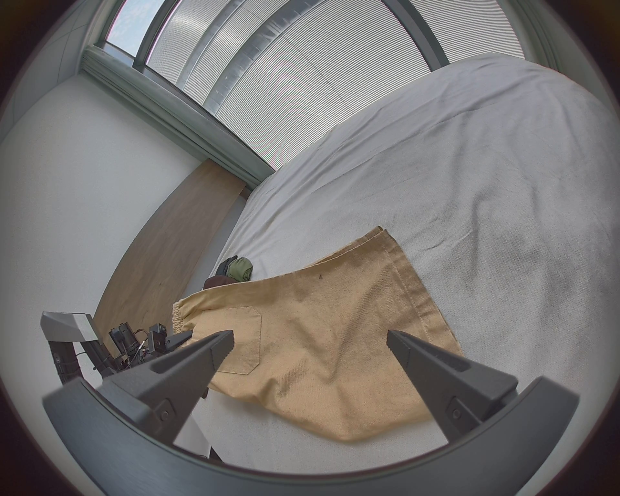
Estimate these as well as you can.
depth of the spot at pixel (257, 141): 1.117 meters
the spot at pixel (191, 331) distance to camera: 0.269 meters
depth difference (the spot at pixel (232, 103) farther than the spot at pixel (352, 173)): 0.469 meters
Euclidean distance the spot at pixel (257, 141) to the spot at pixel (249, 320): 1.291 meters
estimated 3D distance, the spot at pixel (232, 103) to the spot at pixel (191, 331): 1.369 meters
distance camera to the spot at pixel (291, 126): 1.002 meters
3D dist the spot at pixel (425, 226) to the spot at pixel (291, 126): 1.168 meters
